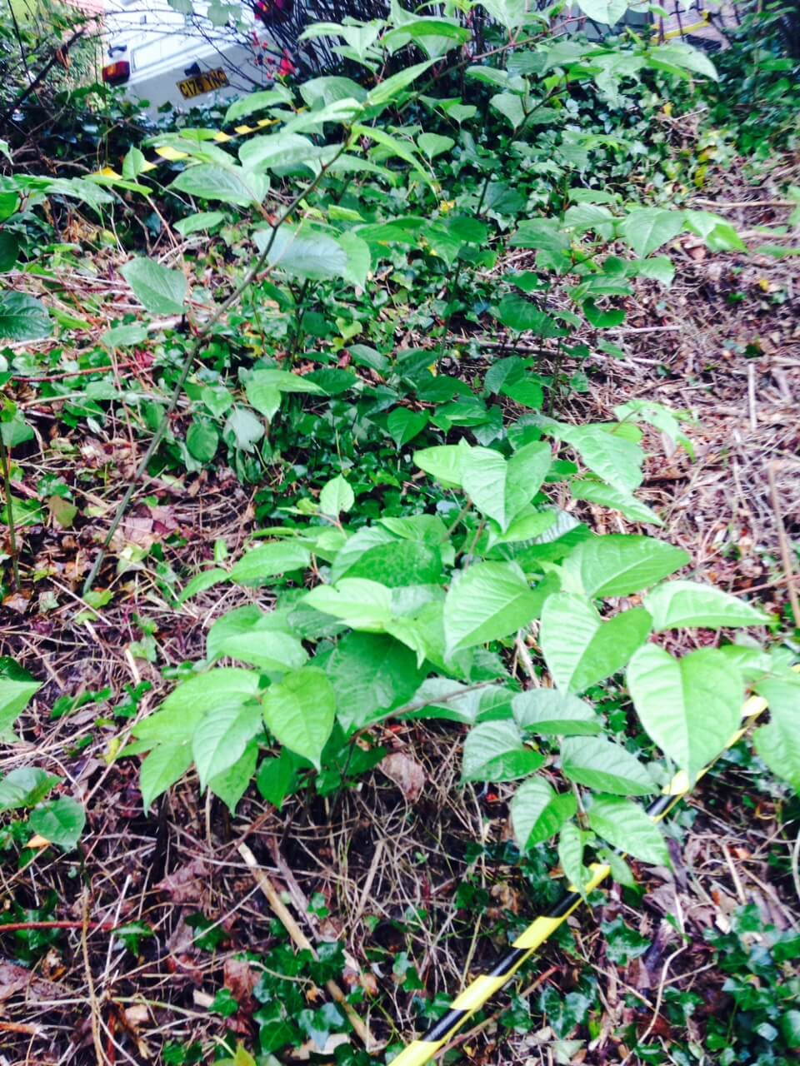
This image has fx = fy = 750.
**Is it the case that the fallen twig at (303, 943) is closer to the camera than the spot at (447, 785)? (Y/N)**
Y

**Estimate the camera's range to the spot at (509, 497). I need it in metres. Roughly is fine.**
Approximately 0.72 m

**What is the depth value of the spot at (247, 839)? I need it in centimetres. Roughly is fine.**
Approximately 98 cm

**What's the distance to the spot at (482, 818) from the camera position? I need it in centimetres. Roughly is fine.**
Approximately 103 cm

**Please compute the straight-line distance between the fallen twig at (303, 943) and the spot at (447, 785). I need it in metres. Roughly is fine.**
Approximately 0.27 m

